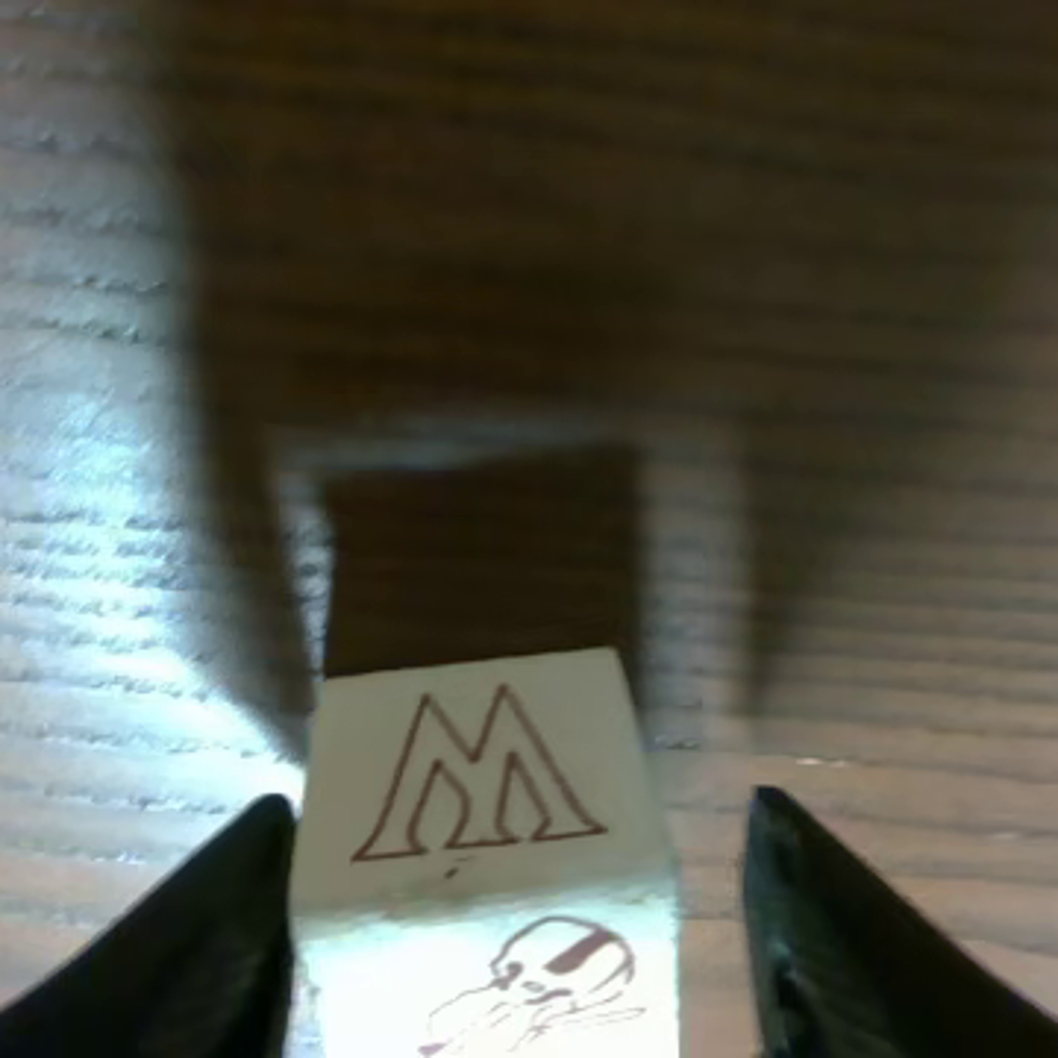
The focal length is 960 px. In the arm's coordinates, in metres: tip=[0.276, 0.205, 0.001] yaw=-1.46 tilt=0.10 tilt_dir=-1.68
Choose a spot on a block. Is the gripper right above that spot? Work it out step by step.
Block: at (486, 868)
Spot straight below the gripper: (503, 875)
Gap right in the image: about -0.003 m
Gap up in the image: about 0.015 m
Image right, in the arm's axes = (cos(yaw), sin(yaw)) = (cos(-1.46), sin(-1.46)) = (0.111, -0.994)
Image up, in the arm's axes = (-sin(yaw), cos(yaw)) = (0.994, 0.111)
Move = gap right * image right + gap up * image up = -0.003 * (0.111, -0.994) + 0.015 * (0.994, 0.111) = (0.015, 0.005) m
Goal = tip + move = (0.276, 0.205) + (0.015, 0.005) = (0.291, 0.210) m
Length of the move = sqrt(0.015^2 + 0.005^2) = 0.016 m
Lined up (within 0.02 m)? 0.016 < 0.02, so yes
